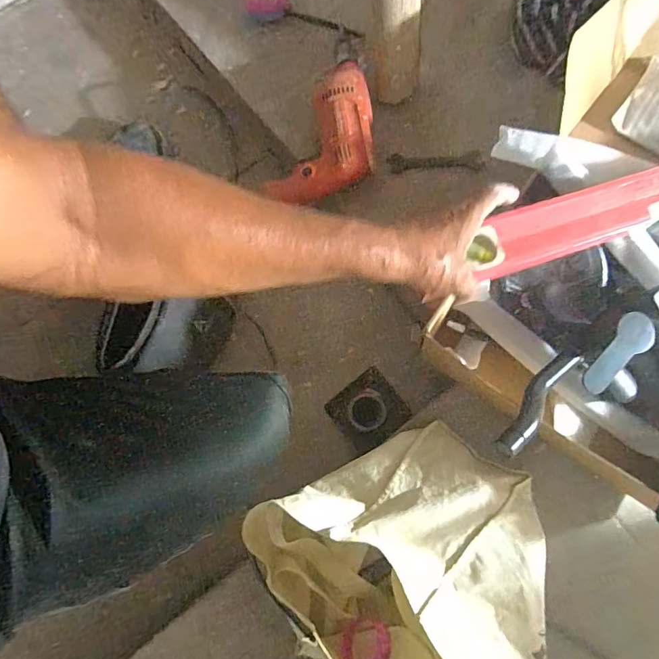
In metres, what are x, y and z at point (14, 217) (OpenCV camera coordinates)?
(-0.164, -0.057, 0.265)

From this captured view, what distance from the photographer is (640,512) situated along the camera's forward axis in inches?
21.27

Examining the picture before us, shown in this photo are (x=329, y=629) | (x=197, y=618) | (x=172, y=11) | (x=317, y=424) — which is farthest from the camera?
(x=172, y=11)

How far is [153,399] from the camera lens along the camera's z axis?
0.49m

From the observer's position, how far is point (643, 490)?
1.764 ft

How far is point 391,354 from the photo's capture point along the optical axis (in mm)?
724

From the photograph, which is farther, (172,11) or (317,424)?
(172,11)

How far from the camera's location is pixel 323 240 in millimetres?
375

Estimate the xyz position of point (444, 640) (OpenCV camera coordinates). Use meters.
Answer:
(0.120, 0.323, 0.443)

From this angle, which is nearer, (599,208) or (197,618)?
(599,208)

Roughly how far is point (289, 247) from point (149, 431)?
25.4 centimetres

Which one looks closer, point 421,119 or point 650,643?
point 650,643

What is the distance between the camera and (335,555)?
539 mm

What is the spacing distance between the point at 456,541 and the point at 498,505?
0.215 ft

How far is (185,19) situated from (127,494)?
76.3cm

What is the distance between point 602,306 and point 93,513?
1.932 ft

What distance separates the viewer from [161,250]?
32.9cm

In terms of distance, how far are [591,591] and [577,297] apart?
376 millimetres

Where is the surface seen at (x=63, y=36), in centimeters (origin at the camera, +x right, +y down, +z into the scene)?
(-45.0, -49.6, 88.9)

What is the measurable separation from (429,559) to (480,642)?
9.4cm

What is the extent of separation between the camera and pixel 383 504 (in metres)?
0.54

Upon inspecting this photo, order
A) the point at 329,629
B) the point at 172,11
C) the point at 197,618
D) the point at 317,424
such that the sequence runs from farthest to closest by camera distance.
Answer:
1. the point at 172,11
2. the point at 317,424
3. the point at 197,618
4. the point at 329,629

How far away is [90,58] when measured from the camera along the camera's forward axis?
35.44 inches
